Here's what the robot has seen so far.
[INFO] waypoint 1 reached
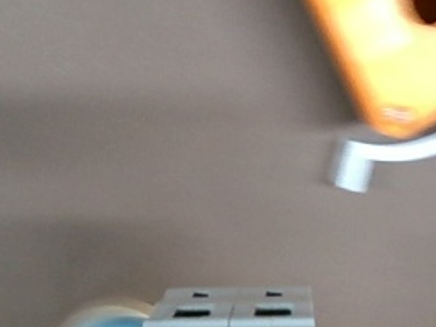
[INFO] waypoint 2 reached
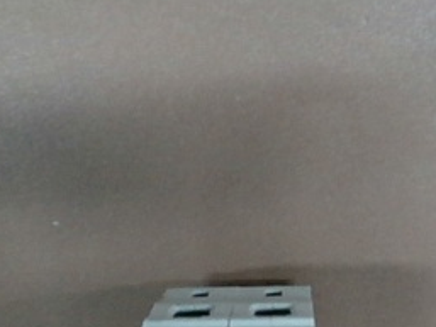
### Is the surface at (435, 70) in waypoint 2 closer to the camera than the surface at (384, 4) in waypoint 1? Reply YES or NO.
YES

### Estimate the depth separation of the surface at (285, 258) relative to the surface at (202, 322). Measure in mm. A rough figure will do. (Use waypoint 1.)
160 mm

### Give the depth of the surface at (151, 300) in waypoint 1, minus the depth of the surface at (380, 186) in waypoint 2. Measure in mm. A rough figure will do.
144 mm

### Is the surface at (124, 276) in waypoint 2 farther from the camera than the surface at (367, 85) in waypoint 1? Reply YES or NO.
NO

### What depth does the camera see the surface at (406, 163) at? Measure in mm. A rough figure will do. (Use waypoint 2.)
163 mm

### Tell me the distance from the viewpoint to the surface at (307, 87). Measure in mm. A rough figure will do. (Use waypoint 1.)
291 mm

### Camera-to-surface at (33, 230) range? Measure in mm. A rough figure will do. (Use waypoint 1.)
307 mm

